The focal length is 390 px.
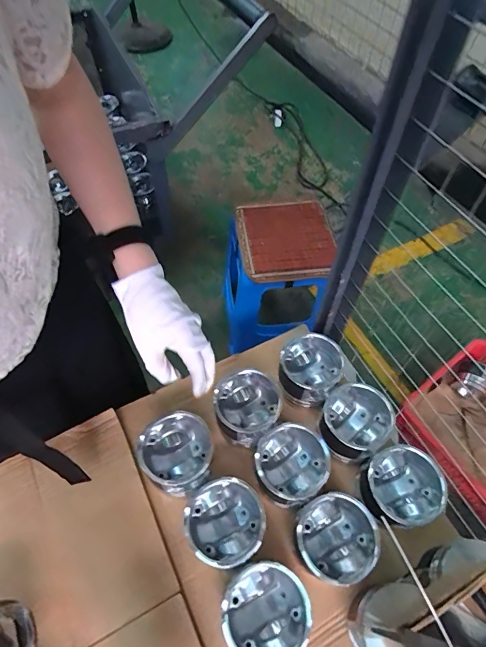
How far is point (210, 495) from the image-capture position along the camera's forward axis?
56.4cm

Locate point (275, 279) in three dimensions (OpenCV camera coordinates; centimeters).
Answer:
(9.2, -12.5, 108.8)

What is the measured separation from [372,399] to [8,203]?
590 mm

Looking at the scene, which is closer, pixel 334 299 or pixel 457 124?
pixel 457 124

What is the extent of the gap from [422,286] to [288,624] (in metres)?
1.506

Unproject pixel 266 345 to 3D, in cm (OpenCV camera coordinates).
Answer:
(4.8, 4.5, 77.7)

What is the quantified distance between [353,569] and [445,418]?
3.215 ft

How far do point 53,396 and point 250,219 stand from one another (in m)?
0.779

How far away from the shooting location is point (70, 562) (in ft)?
1.970

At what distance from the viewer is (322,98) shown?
242.6 centimetres

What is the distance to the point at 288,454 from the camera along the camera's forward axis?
0.636 metres

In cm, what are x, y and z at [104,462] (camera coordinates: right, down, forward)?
(-23.9, 24.1, 66.6)

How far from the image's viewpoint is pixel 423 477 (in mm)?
608

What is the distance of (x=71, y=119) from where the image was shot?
0.395m

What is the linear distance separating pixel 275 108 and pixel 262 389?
2146 mm

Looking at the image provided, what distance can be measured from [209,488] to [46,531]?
29.1 cm

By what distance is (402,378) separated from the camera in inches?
57.04

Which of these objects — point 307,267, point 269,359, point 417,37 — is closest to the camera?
point 417,37

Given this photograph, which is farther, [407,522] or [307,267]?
[307,267]

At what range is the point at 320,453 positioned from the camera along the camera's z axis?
62.0cm

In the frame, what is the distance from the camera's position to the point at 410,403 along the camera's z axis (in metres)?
1.390

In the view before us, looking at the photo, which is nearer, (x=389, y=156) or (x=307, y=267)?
(x=389, y=156)

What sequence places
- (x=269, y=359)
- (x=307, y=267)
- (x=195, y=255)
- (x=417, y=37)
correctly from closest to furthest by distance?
1. (x=417, y=37)
2. (x=269, y=359)
3. (x=307, y=267)
4. (x=195, y=255)
